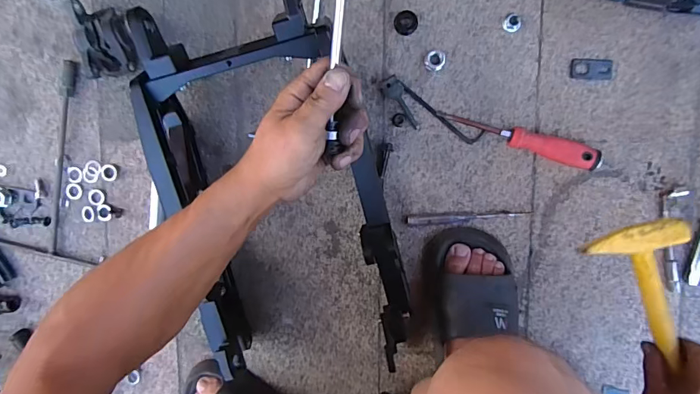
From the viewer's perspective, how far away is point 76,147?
61.9 centimetres

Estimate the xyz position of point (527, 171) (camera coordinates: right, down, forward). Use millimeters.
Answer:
(236, -34, 573)

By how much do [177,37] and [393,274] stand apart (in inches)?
16.88

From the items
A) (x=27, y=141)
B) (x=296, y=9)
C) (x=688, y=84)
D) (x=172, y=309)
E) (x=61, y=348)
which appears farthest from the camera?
(x=27, y=141)

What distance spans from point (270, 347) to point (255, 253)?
0.139 meters

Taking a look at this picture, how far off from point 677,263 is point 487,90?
0.331m

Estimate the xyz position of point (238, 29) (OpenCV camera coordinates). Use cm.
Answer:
(-15.0, -22.6, 58.3)

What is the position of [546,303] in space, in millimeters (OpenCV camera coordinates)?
(268, 145, 590)

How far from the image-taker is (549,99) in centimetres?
56.3

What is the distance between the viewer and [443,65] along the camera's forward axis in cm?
56.8

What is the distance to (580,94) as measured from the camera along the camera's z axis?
1.834 feet

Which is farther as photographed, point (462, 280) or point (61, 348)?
point (462, 280)

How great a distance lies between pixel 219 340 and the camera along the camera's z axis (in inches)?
21.70

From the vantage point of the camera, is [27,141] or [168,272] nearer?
[168,272]

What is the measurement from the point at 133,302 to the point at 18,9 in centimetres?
54.0

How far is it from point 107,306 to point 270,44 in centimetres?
31.8

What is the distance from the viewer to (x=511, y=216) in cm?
58.1

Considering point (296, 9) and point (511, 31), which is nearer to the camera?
point (296, 9)

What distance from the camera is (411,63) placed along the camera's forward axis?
57.2 cm

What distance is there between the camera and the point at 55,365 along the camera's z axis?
286 mm

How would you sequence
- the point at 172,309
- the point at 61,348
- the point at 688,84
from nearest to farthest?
the point at 61,348 → the point at 172,309 → the point at 688,84

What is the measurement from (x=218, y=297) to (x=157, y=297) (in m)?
0.223

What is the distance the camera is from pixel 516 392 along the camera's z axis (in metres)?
0.216
